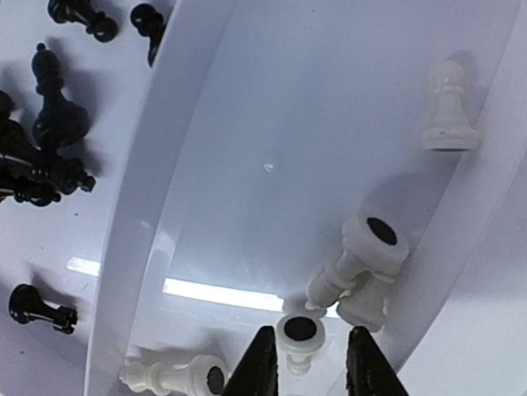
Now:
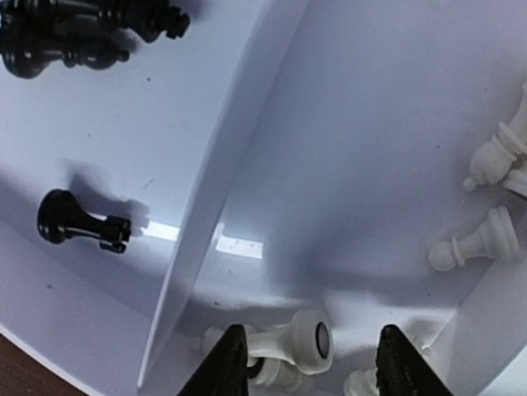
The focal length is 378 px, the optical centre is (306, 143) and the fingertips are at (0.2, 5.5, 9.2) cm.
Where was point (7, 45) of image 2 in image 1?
out of view
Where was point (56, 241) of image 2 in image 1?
[22, 322]
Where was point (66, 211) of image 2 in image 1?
[29, 301]
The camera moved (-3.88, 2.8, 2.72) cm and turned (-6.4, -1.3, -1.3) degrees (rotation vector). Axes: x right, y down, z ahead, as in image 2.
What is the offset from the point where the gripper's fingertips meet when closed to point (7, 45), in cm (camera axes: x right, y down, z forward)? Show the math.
Same point in image 1: out of view, so can't triangulate
Depth by eye ~ 8.0 cm
Right of the camera ~ -8.4 cm
Down from the camera ~ -2.8 cm
Offset = (right, down, depth) - fingertips = (-8.4, -2.8, 8.0) - (0.2, 5.5, 9.2) = (-8.6, -8.3, -1.2) cm
Would the fingertips close on that exact spot? no
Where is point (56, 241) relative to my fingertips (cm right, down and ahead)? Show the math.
Same point in image 1: (22, 322)
Lens distortion: too large to triangulate
Depth by eye ~ 9.6 cm
Right of the camera ~ -7.7 cm
Down from the camera ~ 3.1 cm
Offset = (right, down, depth) - fingertips = (-7.7, 3.1, 9.6) - (0.2, 5.5, 9.2) = (-7.9, -2.4, 0.4) cm
Would the fingertips close on that exact spot? no
